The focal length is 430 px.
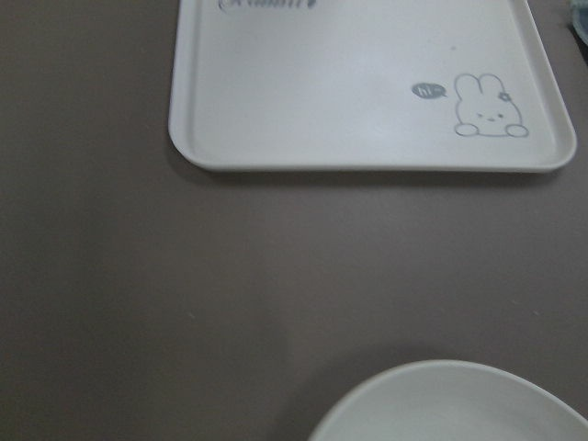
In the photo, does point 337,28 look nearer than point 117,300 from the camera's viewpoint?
No

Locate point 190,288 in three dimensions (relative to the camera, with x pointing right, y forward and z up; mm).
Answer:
(-67, 276, -42)

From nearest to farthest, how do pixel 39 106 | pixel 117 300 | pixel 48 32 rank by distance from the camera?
pixel 117 300, pixel 39 106, pixel 48 32

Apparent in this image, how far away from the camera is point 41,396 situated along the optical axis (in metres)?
0.245

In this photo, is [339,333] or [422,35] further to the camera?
[422,35]

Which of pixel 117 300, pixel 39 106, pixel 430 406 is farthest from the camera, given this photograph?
pixel 39 106

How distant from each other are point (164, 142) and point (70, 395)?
17.8 cm

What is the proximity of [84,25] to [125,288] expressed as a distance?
0.236m

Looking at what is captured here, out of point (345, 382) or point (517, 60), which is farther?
point (517, 60)

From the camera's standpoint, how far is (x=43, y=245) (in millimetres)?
282

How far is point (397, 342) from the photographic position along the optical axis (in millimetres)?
269

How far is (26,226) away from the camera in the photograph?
28.6 centimetres

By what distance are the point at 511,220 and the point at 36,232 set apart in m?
0.330

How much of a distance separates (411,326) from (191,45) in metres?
0.278

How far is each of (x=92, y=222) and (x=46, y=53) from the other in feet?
0.529

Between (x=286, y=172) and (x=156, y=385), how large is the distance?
165mm

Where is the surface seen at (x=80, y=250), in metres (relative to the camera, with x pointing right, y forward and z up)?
(-0.141, 0.282, -0.018)

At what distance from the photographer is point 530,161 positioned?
1.069 feet

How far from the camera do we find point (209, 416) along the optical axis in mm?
246

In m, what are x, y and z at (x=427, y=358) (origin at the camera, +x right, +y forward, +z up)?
(0.083, 0.266, -0.084)

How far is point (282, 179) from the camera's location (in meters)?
0.312

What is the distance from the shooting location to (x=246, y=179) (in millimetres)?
310

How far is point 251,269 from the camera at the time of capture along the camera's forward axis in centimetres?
28.3
